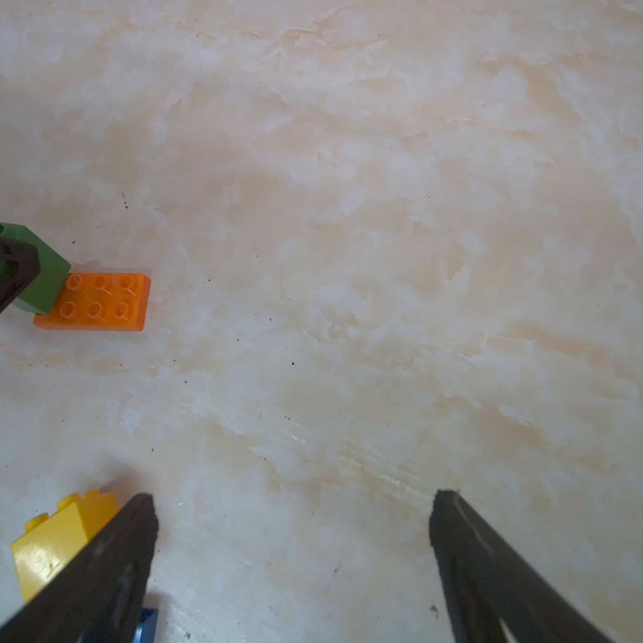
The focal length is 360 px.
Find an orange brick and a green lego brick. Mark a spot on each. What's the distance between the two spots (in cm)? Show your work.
Orange brick: pixel (103, 300), depth ≈ 21.2 cm
Green lego brick: pixel (35, 300), depth ≈ 19.8 cm
Gap in the image plane ≈ 3.1 cm
Depth gap = 21.2 - 19.8 = 1.4 cm
Distance = sqrt(gap in the image plane^2 + depth gap^2) = sqrt(3.1^2 + 1.4^2) = 3.4 cm
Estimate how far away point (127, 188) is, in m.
0.252
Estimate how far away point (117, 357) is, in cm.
21.4
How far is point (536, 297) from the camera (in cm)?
20.8
